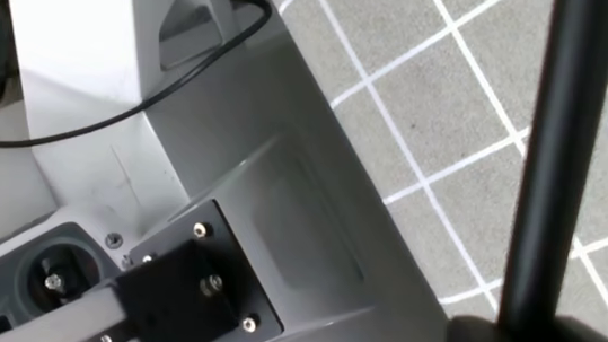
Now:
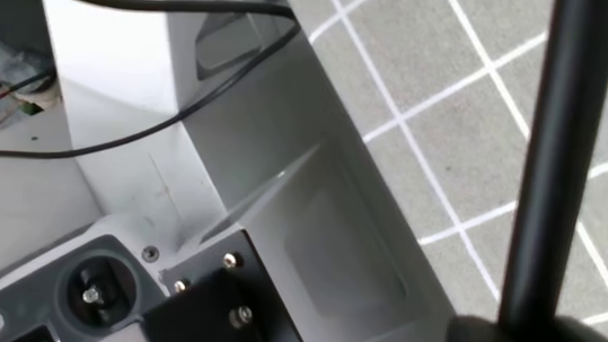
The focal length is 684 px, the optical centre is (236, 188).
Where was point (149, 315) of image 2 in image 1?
[121, 279]
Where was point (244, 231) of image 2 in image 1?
[214, 201]
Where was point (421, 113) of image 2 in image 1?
[387, 74]
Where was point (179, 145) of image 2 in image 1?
[142, 135]
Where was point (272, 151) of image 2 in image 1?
[233, 144]
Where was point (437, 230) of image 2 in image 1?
[402, 187]
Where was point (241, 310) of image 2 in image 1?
[212, 279]
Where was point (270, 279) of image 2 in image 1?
[240, 247]
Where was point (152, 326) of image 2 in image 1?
[125, 290]
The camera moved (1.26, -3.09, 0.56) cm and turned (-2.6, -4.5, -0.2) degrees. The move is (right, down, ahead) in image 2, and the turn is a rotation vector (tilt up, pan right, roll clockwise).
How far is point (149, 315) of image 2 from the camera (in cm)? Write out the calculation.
Same point in image 1: (121, 279)
Lens distortion: small
Without the rotation = (121, 279) rotated by (2.6, 4.5, 0.2) degrees = (176, 247)
Disparity in y = 247 - 315 = -68 px
Pixels from centre = 247 - 188 = 59 px
Depth = (focal length * move down - pixels from centre * move ahead) / disparity = (684 * (-3.09) - 59 * 0.56) / (-68) = (-2113.56 - 33.04) / (-68) = -2146.6 / (-68) = 31.6 cm
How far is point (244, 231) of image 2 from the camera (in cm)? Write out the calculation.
Same point in image 1: (214, 201)
Lens distortion: small
Without the rotation = (214, 201) rotated by (2.6, 4.5, 0.2) degrees = (268, 170)
Disparity in y = 170 - 231 = -61 px
Pixels from centre = 170 - 188 = -18 px
Depth = (focal length * move down - pixels from centre * move ahead) / disparity = (684 * (-3.09) - (-18) * 0.56) / (-61) = (-2113.56 - (-10.08)) / (-61) = -2103.48 / (-61) = 34.5 cm
